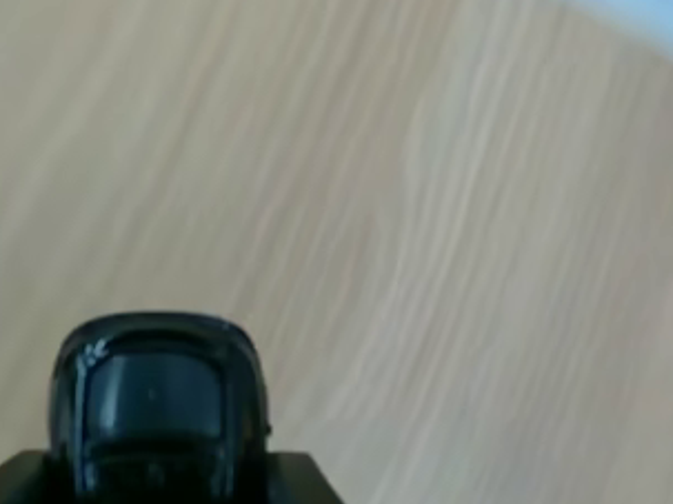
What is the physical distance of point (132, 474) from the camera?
4.10 inches

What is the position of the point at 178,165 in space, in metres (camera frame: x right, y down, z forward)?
(-0.039, -0.021, 0.210)

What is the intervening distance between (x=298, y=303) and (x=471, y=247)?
0.161ft

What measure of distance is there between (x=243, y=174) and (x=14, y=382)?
2.91 inches

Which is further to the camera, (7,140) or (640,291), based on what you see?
(640,291)

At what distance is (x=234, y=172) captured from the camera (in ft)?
0.70

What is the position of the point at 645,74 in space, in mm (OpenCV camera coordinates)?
(88, -51, 254)

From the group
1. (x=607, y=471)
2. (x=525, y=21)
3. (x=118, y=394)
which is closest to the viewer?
(x=118, y=394)

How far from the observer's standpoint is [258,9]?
0.23 metres

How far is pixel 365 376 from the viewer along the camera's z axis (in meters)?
0.21

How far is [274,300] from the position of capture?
8.26 inches

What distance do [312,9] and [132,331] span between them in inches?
5.63

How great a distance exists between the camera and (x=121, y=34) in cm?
21.3

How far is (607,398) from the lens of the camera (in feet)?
0.75

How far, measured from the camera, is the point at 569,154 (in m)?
0.24

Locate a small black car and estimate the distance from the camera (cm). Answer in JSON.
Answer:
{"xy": [156, 414], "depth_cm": 10.5}

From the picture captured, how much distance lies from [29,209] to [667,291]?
0.17 metres

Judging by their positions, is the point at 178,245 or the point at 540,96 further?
the point at 540,96
